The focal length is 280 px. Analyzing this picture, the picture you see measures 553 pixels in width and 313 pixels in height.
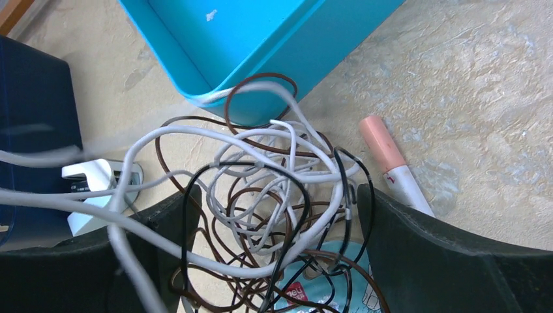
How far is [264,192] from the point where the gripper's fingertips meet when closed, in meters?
0.012

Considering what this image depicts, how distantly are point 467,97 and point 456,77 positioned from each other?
1.2 centimetres

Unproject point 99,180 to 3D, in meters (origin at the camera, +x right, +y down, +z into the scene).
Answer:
(-0.129, 0.014, 0.198)

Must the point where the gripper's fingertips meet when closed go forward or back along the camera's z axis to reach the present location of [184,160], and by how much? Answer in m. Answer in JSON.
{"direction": "forward", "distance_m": 0.057}

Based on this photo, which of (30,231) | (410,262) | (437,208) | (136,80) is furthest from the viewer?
(136,80)

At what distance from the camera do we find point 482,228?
13.0 cm

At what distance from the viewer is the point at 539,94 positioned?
12.8 centimetres

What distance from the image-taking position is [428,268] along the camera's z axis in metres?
0.077

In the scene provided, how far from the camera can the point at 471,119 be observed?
138mm

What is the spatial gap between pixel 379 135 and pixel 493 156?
5.3 centimetres

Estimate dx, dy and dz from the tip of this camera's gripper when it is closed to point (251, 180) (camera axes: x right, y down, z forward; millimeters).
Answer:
(-17, -3, 28)

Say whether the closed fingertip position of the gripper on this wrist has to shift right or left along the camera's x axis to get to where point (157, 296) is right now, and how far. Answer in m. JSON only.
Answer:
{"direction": "left", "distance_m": 0.040}

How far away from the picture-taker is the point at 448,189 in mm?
138

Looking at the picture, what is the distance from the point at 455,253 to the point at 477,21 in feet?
0.441

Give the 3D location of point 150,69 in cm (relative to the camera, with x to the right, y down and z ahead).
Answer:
(-10.9, -7.6, 23.3)

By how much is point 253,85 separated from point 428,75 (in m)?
0.092

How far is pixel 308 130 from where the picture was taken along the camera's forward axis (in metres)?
0.157

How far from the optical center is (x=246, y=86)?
134 millimetres

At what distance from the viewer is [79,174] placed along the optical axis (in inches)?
8.40

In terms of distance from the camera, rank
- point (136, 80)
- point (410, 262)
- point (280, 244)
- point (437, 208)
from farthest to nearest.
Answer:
point (136, 80) → point (280, 244) → point (437, 208) → point (410, 262)

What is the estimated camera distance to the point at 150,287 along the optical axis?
0.090 metres

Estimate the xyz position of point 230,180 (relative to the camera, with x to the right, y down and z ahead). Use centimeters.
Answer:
(-3.4, 1.3, 18.6)

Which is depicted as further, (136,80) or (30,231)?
(136,80)

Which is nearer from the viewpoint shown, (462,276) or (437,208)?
(462,276)

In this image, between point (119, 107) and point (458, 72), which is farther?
point (119, 107)

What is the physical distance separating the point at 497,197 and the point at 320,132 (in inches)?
3.64

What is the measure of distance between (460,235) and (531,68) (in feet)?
0.343
